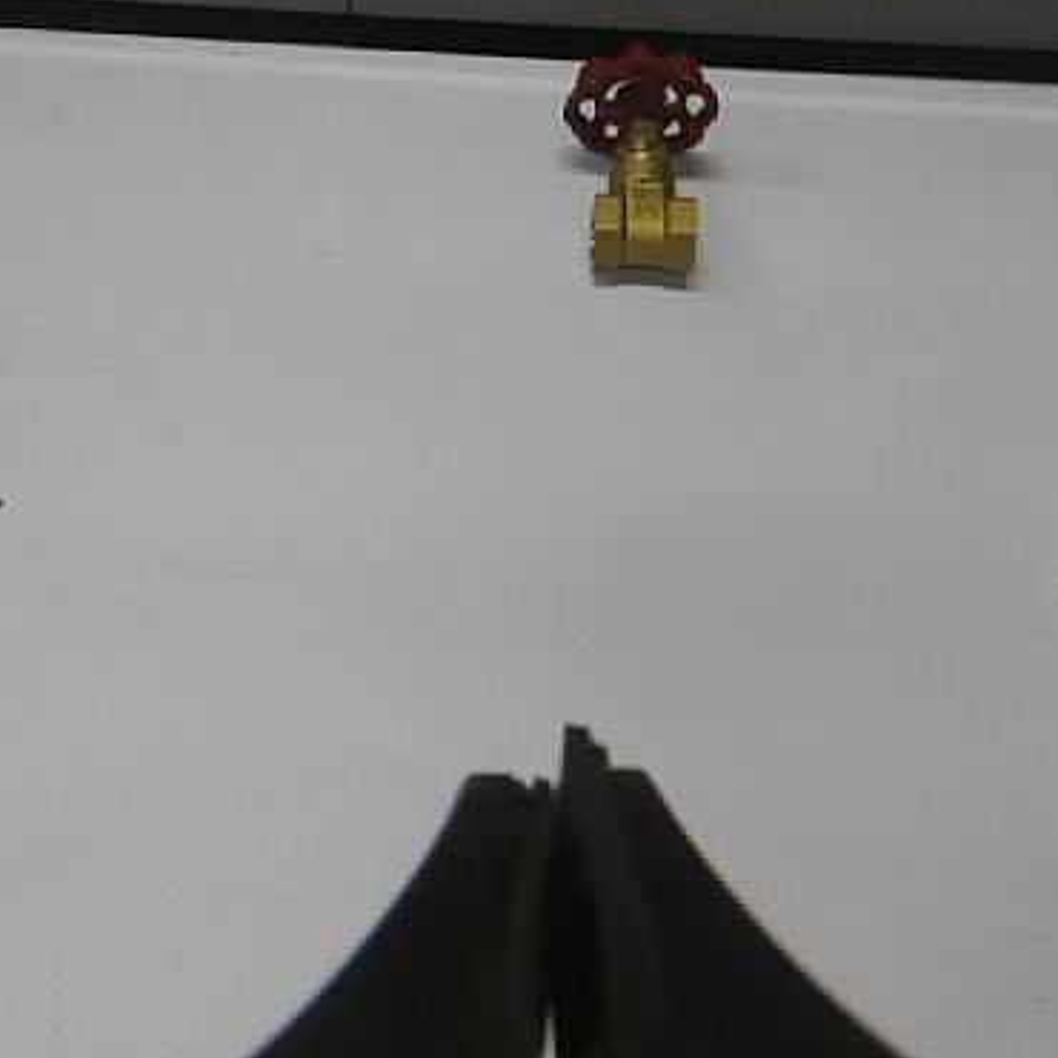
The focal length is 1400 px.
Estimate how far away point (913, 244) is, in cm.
48.8
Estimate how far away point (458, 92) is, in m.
0.525
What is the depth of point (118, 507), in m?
0.398
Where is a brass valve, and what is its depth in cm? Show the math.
Position in the image: (641, 104)
Opposite edges: (634, 268), (642, 45)
Span in pixels = √((642 - 634)² + (268 - 45)²) = 223 px
Real span ≈ 7.4 cm
Distance from the camera = focal length · real span / span in pixels = 1400 · 7.4 / 223 = 46.5 cm
